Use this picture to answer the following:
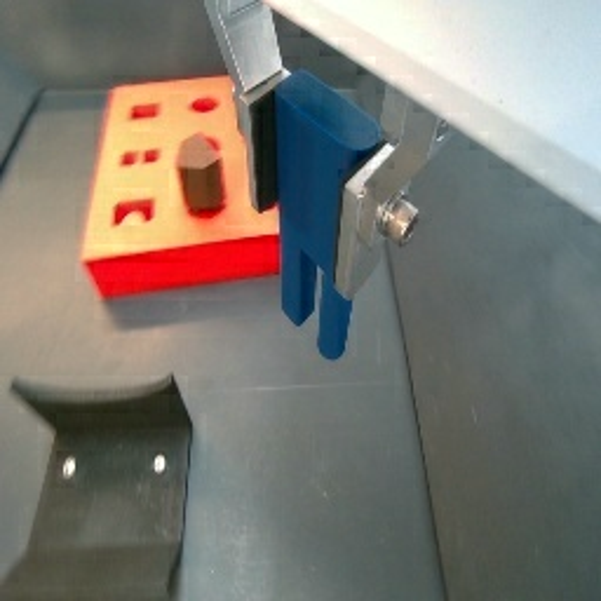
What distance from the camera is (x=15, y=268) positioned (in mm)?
411

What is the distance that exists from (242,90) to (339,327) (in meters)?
0.086

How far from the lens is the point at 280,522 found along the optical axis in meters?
0.301

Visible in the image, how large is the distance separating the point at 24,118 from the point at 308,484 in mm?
558

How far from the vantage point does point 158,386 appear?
0.278 meters

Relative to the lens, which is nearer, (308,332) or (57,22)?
(308,332)

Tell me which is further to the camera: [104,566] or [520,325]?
[520,325]

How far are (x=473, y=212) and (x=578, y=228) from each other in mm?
90

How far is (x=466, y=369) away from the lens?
0.312 m

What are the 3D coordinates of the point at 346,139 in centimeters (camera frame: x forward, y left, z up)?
(11.0, -1.6, 3.6)

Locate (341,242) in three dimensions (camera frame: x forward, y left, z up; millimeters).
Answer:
(120, -16, 14)

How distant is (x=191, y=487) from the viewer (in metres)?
0.312

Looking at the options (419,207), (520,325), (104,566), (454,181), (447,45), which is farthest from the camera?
(419,207)

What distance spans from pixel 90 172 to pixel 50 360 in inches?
8.37

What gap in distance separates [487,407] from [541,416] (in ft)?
0.125

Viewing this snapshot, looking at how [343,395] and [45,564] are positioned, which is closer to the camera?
[45,564]

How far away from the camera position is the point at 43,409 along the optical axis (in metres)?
0.290

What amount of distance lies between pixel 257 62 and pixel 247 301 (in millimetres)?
287

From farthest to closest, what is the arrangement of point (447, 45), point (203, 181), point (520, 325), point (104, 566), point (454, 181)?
point (454, 181), point (203, 181), point (520, 325), point (104, 566), point (447, 45)

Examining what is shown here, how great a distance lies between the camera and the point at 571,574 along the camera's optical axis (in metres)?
0.225

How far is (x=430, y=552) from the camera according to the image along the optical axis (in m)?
0.293

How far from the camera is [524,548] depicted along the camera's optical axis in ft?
0.806

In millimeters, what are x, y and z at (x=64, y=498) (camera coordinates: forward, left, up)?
(298, 188, -123)
